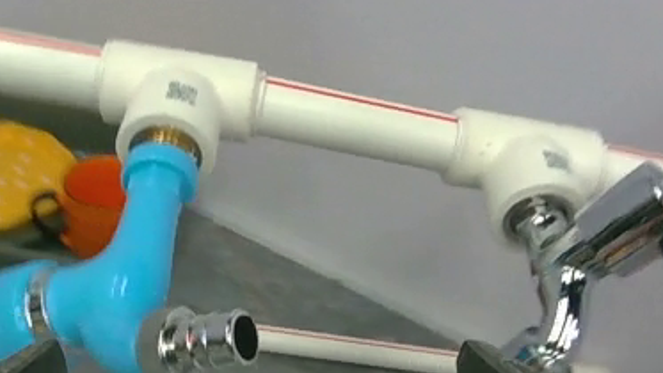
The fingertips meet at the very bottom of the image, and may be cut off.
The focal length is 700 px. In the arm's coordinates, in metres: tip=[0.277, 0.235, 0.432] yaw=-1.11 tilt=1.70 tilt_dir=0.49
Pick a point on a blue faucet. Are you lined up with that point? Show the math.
Blue faucet: pixel (102, 304)
Going straight down, the gripper lands: below the image
Error right in the image ≈ -0.041 m
Error up in the image ≈ 0.046 m
Image right, in the arm's axes = (cos(yaw), sin(yaw)) = (cos(-1.11), sin(-1.11)) = (0.445, -0.896)
Image up, in the arm's axes = (-sin(yaw), cos(yaw)) = (0.896, 0.445)
Move = error right * image right + error up * image up = -0.041 * (0.445, -0.896) + 0.046 * (0.896, 0.445) = (0.023, 0.057) m
New position = tip + move = (0.277, 0.235) + (0.023, 0.057) = (0.300, 0.292) m
Length of the move = sqrt(0.023^2 + 0.057^2) = 0.061 m
Lined up (within 0.02 m)? 0.061 >= 0.02, so no
